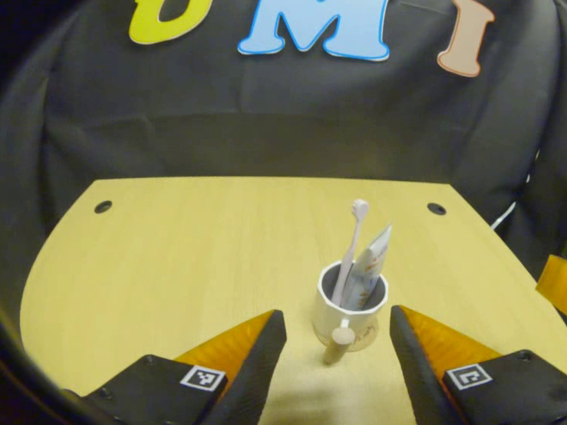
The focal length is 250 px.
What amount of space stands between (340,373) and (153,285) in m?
0.323

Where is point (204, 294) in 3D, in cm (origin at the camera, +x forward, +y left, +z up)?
(35.1, 12.9, -14.2)

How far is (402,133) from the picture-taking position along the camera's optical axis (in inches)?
21.01

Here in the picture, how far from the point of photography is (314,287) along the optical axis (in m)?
0.361

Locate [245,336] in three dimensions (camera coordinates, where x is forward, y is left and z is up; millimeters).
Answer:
(112, 23, -71)

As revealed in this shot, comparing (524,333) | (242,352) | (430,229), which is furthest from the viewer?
(430,229)

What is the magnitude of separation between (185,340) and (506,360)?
36.0 centimetres

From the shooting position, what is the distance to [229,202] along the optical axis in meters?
0.543

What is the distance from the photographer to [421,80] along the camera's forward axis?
1.415ft

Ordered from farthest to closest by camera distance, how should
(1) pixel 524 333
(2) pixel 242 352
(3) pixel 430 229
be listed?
1. (3) pixel 430 229
2. (1) pixel 524 333
3. (2) pixel 242 352

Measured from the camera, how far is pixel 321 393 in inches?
8.90

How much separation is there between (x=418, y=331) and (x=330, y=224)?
15.08 inches

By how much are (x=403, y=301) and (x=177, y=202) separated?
0.526m

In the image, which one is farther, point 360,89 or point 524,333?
point 360,89

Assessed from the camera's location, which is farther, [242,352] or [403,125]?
[403,125]

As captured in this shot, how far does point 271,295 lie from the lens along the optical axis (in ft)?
1.149

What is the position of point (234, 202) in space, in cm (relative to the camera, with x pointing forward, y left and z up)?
(54.3, 11.1, 2.6)

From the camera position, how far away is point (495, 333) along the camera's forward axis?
0.245m

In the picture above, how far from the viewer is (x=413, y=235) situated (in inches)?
17.32

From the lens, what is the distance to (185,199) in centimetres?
55.8

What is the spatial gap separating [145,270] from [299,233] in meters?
0.302

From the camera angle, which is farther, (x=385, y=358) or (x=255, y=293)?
(x=255, y=293)

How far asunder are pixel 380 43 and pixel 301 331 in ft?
2.182
